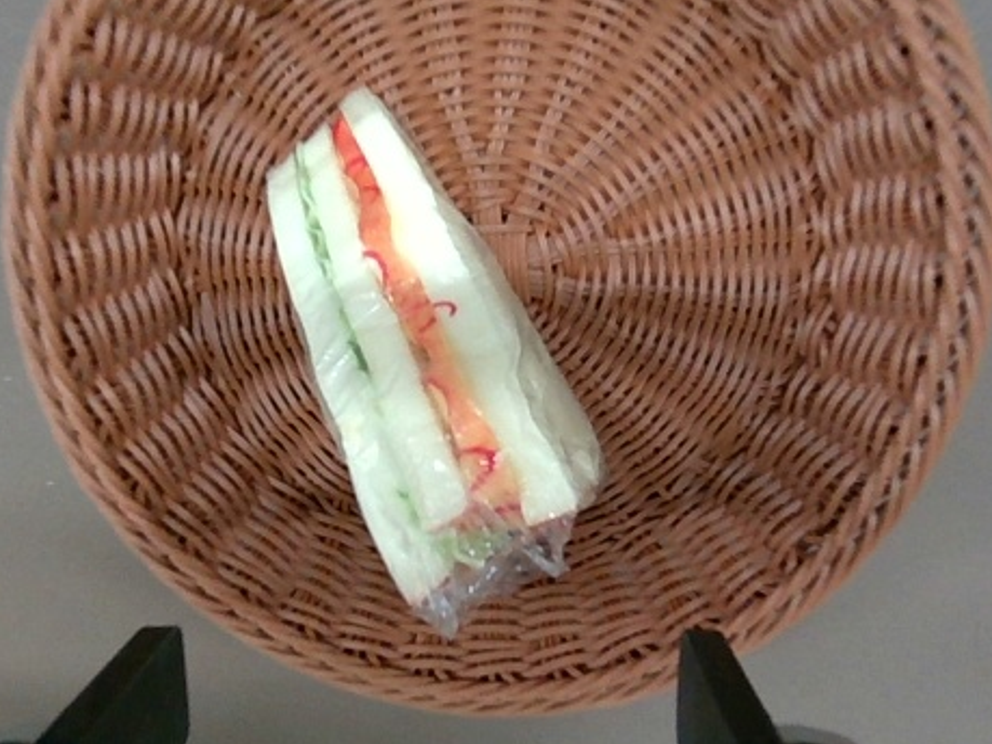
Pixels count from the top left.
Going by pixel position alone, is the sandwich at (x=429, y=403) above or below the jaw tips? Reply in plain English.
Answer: The sandwich at (x=429, y=403) appears above the jaw tips in the picture.
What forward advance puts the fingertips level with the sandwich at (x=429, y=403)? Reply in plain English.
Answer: In the pointing direction, the distance still to close between the jaws and the sandwich at (x=429, y=403) is 4.7 centimetres.
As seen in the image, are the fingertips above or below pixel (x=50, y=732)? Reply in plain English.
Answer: The fingertips appear above pixel (x=50, y=732) in the image.
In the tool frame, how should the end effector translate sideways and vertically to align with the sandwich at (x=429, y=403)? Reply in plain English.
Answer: To line the gripper up with the sandwich at (x=429, y=403) in its own frame, it should move 0.5 centimetres left and 3.8 centimetres up.
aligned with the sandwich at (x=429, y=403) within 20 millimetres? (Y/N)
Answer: N
